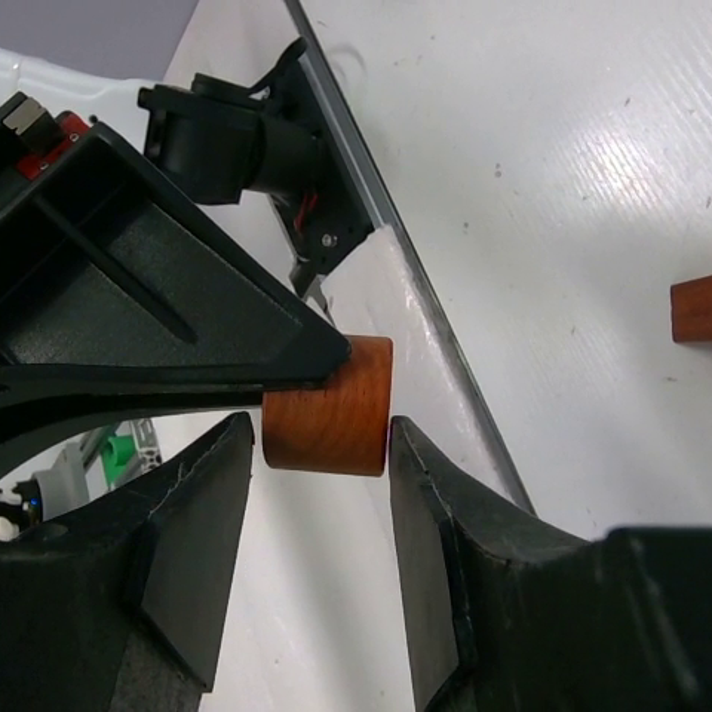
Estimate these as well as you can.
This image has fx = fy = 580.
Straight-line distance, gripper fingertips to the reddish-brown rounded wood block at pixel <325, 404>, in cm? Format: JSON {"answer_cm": 1.2}
